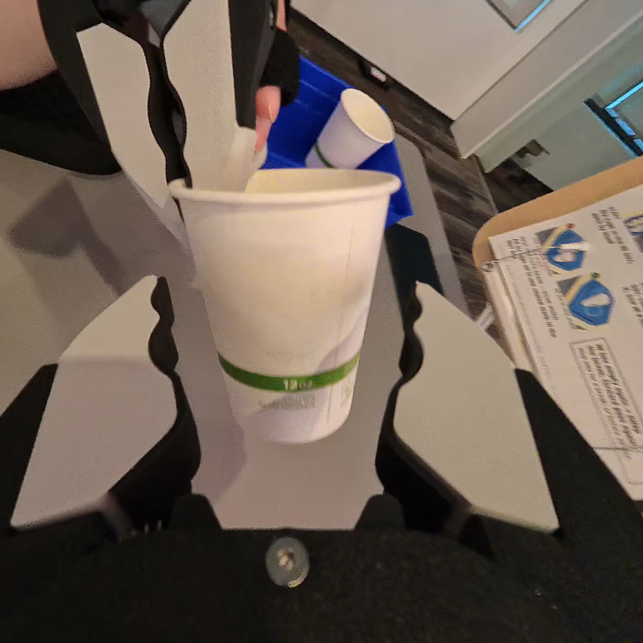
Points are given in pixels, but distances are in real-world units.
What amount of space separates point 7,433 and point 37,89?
40.7cm

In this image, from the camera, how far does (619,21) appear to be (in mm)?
2437

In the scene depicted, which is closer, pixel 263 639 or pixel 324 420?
pixel 263 639

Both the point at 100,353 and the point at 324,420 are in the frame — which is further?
the point at 324,420

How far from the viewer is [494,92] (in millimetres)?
3075

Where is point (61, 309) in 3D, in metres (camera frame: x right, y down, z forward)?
(-0.213, -0.010, 0.280)

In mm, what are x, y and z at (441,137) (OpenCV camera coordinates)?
(1004, -1582, 3159)

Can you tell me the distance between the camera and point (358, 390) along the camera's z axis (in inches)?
17.30

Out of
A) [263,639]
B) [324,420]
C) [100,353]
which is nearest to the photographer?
[263,639]

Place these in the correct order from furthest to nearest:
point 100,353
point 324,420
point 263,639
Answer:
point 324,420 > point 100,353 > point 263,639

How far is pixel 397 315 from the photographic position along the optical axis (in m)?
0.540

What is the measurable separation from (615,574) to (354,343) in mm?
105

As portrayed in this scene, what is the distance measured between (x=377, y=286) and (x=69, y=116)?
41.4cm

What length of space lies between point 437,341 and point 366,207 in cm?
5.0

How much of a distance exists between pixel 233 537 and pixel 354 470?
366 mm

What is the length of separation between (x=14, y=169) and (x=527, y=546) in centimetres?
42.0

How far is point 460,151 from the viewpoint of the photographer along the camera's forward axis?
3255 mm

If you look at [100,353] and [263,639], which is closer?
[263,639]

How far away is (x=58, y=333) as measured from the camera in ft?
0.892

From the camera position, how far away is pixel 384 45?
2.671m

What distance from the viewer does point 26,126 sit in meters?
0.295

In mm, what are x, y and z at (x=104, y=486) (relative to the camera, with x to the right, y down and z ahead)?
(-36, 27, 59)

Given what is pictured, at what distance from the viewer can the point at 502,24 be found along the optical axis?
105.79 inches
